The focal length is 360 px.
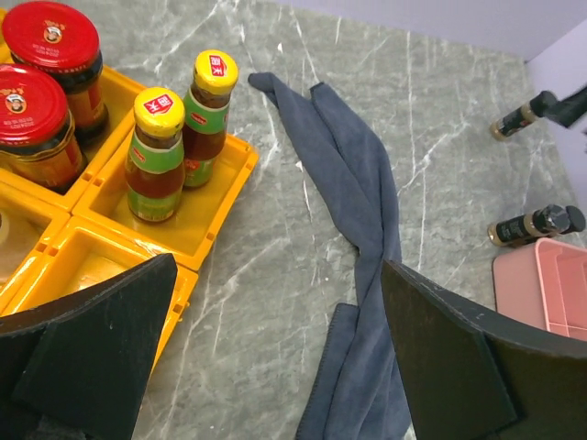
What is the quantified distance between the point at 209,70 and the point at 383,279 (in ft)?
0.662

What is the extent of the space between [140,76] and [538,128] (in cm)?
76.2

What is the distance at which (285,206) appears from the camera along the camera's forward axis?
0.468m

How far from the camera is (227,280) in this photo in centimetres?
41.3

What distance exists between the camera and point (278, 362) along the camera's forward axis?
0.405 metres

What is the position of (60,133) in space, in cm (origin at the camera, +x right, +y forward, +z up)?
(-18.1, 27.7, 7.0)

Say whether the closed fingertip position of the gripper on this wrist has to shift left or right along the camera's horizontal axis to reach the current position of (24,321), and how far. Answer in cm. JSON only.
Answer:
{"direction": "left", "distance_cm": 5.3}

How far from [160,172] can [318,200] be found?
24.5 centimetres

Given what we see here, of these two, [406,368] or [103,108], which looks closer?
[406,368]

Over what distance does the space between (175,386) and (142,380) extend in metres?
0.276

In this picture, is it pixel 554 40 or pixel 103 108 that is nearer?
pixel 103 108

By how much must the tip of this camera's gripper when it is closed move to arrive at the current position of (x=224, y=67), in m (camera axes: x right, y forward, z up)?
(-0.045, 0.116, 0.133)

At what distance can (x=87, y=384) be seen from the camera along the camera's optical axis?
3.44 inches

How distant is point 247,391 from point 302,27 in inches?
21.17

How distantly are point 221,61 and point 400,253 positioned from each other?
13.45 inches

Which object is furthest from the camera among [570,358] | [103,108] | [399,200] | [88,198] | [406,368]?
[399,200]

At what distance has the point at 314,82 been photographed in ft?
1.809

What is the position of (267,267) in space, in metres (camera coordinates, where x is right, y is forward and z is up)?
(-0.030, 0.434, -0.054)

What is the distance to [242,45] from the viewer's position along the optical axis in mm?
523

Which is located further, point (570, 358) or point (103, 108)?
point (103, 108)

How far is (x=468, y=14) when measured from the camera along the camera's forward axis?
2.187ft

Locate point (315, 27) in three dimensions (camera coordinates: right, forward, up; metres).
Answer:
(0.038, 0.588, 0.321)

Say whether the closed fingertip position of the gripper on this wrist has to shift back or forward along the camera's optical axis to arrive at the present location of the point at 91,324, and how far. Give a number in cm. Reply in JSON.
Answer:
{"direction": "back", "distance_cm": 6.1}

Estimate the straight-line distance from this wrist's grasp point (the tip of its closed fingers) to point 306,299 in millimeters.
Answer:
302

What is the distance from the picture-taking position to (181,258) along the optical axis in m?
0.325

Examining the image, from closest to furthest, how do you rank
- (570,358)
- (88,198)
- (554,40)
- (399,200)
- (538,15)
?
(570,358), (88,198), (399,200), (538,15), (554,40)

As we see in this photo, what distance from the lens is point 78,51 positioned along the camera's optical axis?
0.286m
